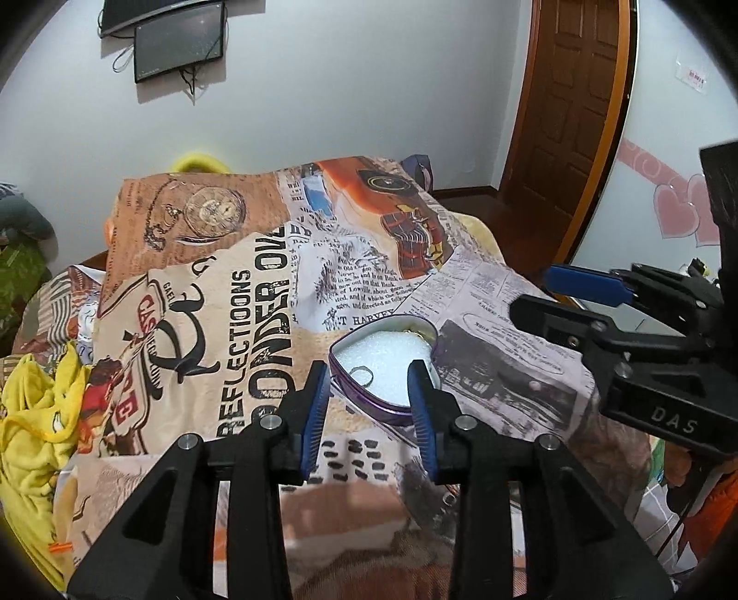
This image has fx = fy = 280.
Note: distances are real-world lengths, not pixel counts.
The vector from point (385, 482) to point (543, 427) has a length of 15.1 cm.
Between point (368, 73) and point (385, 482), the object deeper in the scene is point (368, 73).
The estimated depth of point (479, 201) from the camera is 198.5 cm.
